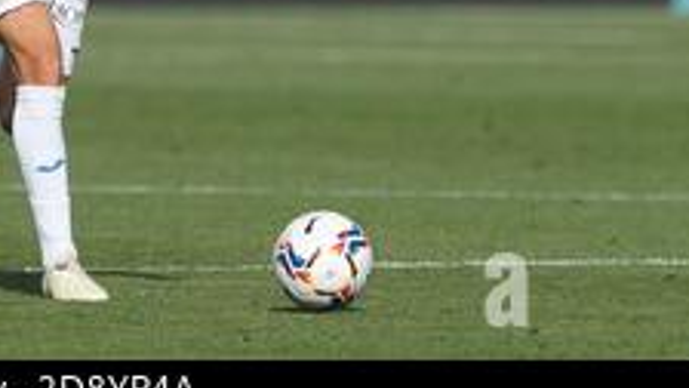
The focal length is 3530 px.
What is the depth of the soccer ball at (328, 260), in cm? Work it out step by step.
Edges: (271, 259), (374, 259)
True span ≈ 31.0 cm
Apparent span = 374 − 271 = 103 px
Depth = focal length × true span ÷ apparent span = 3530 × 31.0 ÷ 103 = 1062.4 cm
